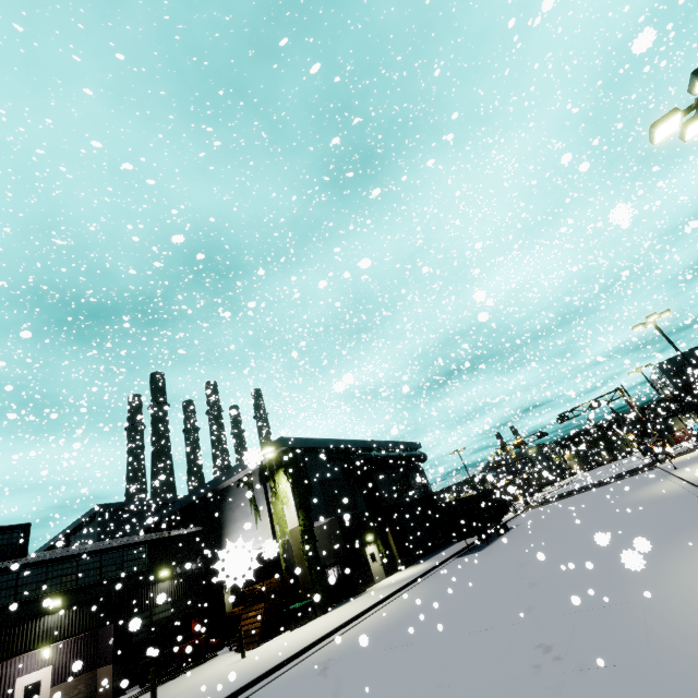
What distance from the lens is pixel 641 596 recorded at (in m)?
8.02

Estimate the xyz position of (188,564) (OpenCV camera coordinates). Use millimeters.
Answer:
(-4926, 6596, 10688)

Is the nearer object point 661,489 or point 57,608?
point 57,608

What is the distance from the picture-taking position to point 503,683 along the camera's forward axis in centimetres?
650

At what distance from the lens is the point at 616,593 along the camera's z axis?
28.4 feet

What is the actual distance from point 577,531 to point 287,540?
2056cm

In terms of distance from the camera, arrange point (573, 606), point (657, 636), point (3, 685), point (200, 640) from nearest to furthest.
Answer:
point (657, 636) < point (573, 606) < point (3, 685) < point (200, 640)

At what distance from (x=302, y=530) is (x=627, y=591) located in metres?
17.8

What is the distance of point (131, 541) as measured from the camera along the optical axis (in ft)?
75.9

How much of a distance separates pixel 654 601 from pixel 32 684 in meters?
28.5

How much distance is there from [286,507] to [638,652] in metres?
20.3

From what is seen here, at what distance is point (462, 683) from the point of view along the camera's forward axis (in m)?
7.05

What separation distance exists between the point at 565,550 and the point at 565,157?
16.6 metres

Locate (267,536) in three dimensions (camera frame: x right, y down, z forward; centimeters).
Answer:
(-567, 1305, 2434)

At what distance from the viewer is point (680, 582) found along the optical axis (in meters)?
7.98

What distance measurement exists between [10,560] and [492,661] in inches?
1080

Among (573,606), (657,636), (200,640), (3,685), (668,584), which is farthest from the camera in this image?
(200,640)

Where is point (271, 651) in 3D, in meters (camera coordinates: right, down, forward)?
(-3.46, 13.42, 15.48)

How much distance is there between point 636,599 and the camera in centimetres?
796

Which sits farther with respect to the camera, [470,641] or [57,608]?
[57,608]

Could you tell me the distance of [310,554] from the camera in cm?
2044

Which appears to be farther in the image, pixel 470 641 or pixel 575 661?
pixel 470 641

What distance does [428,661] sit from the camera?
28.9ft
